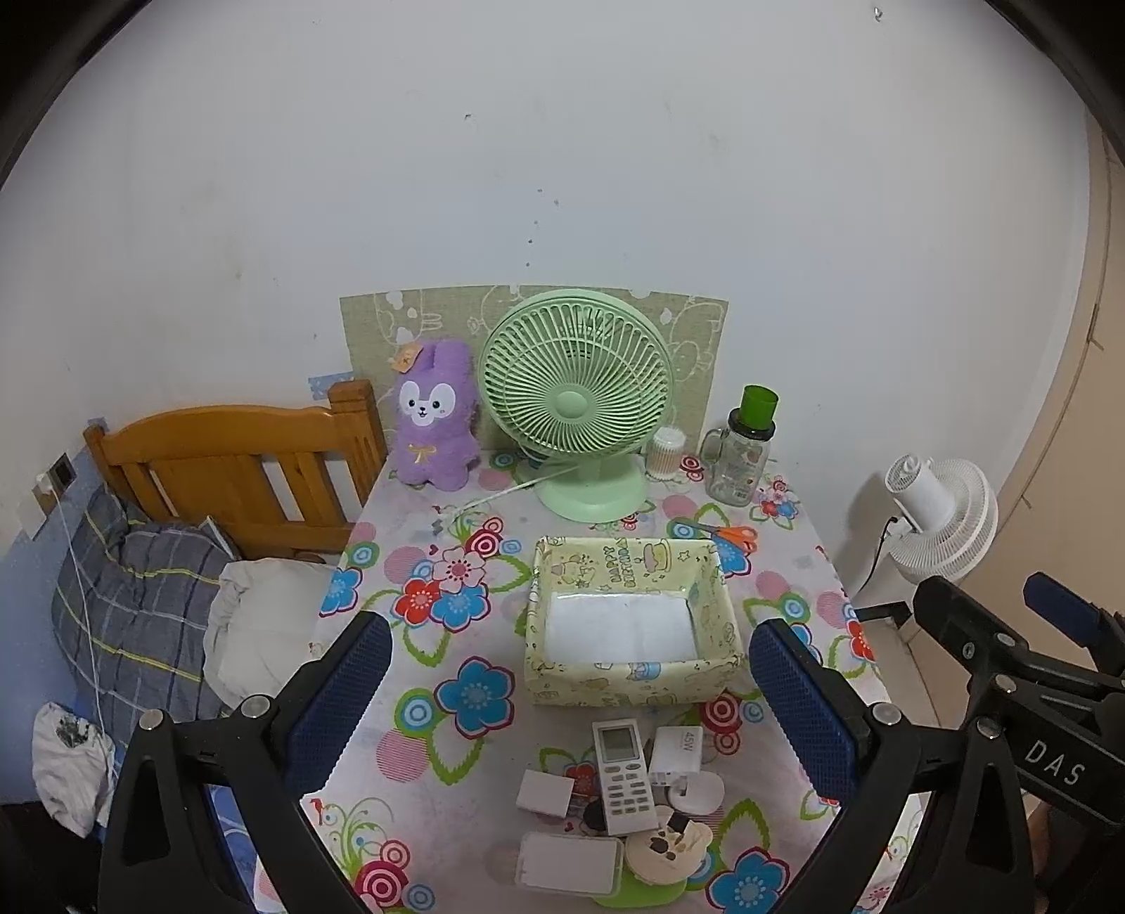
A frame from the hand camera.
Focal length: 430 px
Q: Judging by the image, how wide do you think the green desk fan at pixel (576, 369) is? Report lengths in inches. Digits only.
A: 8.3
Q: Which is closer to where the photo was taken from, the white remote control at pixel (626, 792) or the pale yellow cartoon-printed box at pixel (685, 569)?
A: white remote control
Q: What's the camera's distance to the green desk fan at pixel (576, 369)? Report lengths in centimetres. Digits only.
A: 41.7
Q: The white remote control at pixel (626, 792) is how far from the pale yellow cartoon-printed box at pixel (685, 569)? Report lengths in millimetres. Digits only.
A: 253
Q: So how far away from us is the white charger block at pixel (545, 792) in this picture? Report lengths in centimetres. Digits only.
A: 31.5
